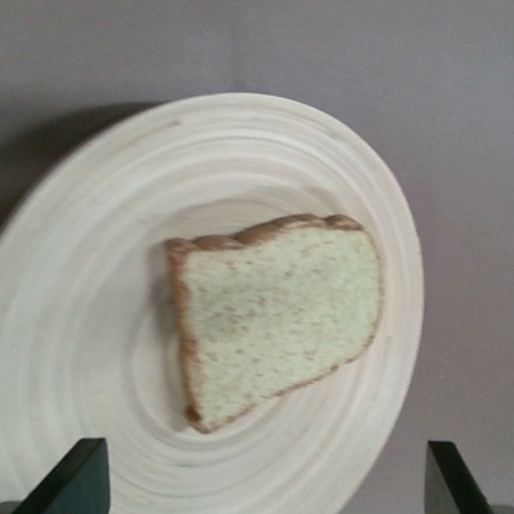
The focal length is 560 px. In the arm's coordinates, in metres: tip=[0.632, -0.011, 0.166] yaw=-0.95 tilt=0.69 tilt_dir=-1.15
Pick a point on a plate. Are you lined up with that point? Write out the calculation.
Plate: pixel (54, 389)
Spot straight below the gripper: (89, 340)
Gap right in the picture ≈ -0.021 m
Gap up in the picture ≈ -0.019 m
Picture right, in the arm's axes = (cos(yaw), sin(yaw)) = (cos(-0.95), sin(-0.95)) = (0.582, -0.813)
Picture up, in the arm's axes = (-sin(yaw), cos(yaw)) = (0.813, 0.582)
Move = gap right * picture right + gap up * picture up = -0.021 * (0.582, -0.813) + (-0.019) * (0.813, 0.582) = (-0.028, 0.006) m
New position = tip + move = (0.632, -0.011) + (-0.028, 0.006) = (0.604, -0.005) m
Distance to move = sqrt((-0.028)^2 + 0.006^2) = 0.029 m
Lined up (within 0.02 m)? 0.029 >= 0.02, so no
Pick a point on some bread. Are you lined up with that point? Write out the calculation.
Bread: pixel (276, 316)
Spot straight below the gripper: (89, 340)
Gap right in the picture ≈ 0.107 m
Gap up in the picture ≈ -0.007 m (as if seen from straight overhead; perspective puts the point's pixel above the landing spot)
Picture right, in the arm's axes = (cos(yaw), sin(yaw)) = (cos(-0.95), sin(-0.95)) = (0.582, -0.813)
Picture up, in the arm's axes = (-sin(yaw), cos(yaw)) = (0.813, 0.582)
Move = gap right * picture right + gap up * picture up = 0.107 * (0.582, -0.813) + (-0.007) * (0.813, 0.582) = (0.057, -0.091) m
New position = tip + move = (0.632, -0.011) + (0.057, -0.091) = (0.689, -0.102) m
Distance to move = sqrt(0.057^2 + (-0.091)^2) = 0.107 m
Lined up (within 0.02 m)? 0.107 >= 0.02, so no
